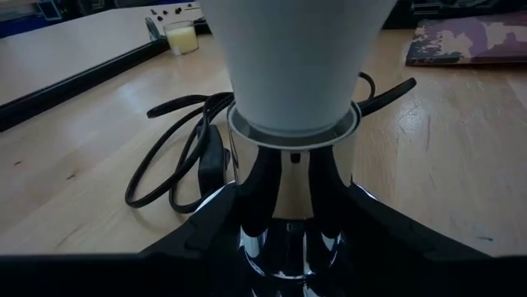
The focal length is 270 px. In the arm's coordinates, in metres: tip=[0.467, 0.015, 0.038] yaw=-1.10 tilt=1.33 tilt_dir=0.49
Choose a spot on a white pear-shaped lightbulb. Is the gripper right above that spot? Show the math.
White pear-shaped lightbulb: pixel (295, 42)
Spot straight below the gripper: (292, 254)
Error right in the image ≈ 0.001 m
Error up in the image ≈ -0.022 m (as if seen from straight overhead; perspective puts the point's pixel above the landing spot)
Image right, in the arm's axes = (cos(yaw), sin(yaw)) = (cos(-1.10), sin(-1.10)) = (0.454, -0.891)
Image up, in the arm's axes = (-sin(yaw), cos(yaw)) = (0.891, 0.454)
Move = error right * image right + error up * image up = 0.001 * (0.454, -0.891) + (-0.022) * (0.891, 0.454) = (-0.019, -0.011) m
New position = tip + move = (0.467, 0.015) + (-0.019, -0.011) = (0.448, 0.004) m
Length of the move = sqrt((-0.019)^2 + (-0.011)^2) = 0.022 m
Lined up (within 0.02 m)? 0.022 >= 0.02, so no
